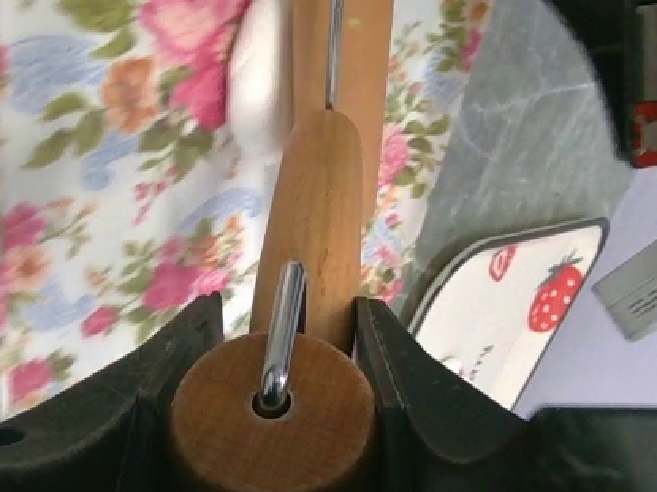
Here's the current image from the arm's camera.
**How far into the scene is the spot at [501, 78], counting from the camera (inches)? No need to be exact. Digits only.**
14

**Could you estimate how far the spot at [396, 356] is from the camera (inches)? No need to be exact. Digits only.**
4

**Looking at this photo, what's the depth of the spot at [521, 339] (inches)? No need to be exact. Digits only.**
24

